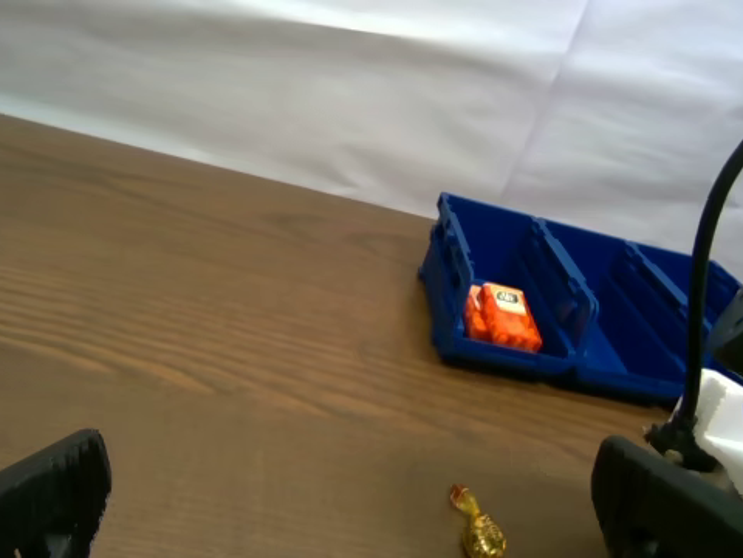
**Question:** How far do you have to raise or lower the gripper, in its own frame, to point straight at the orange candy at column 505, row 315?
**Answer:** down 12.2 cm

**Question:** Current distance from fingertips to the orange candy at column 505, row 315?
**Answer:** 31.6 cm

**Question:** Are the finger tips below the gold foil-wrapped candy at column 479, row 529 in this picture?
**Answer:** no

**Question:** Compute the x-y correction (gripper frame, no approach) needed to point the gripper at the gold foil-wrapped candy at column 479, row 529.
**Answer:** right 6.6 cm, down 16.3 cm

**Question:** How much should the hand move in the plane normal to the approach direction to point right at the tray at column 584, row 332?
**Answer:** right 16.5 cm, down 12.6 cm

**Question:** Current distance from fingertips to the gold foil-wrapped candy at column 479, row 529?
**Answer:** 20.8 cm

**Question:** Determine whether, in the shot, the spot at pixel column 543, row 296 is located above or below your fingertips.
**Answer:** above

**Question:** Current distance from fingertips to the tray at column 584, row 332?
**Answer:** 32.9 cm

